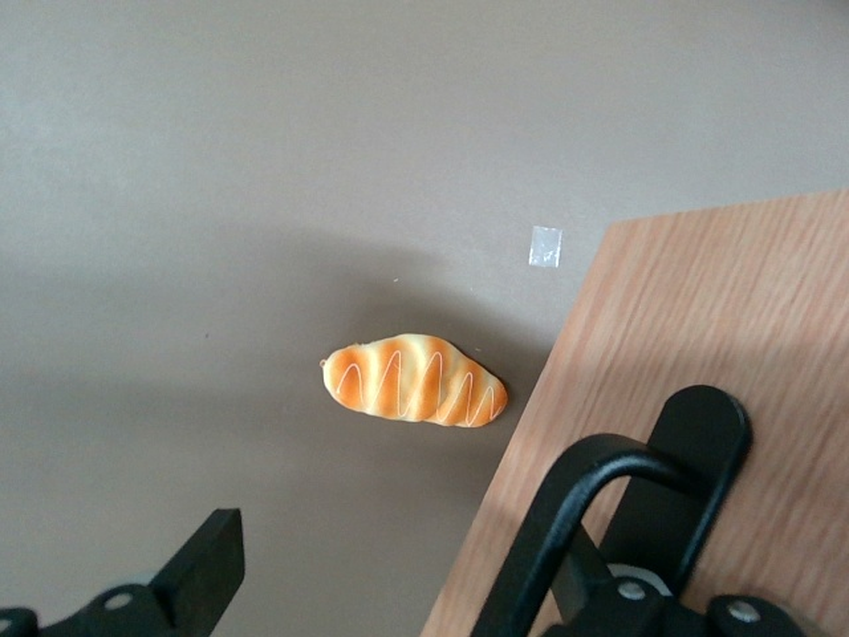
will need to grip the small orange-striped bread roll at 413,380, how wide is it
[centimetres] Around 6.0 centimetres across.
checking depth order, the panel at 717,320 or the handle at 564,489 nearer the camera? I'd say the handle.
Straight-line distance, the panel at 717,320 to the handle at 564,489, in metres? It comes to 0.075 metres.
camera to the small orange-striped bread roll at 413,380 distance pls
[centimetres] Roughly 34.7 centimetres.
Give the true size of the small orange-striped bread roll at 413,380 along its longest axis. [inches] Probably 5.3 inches.
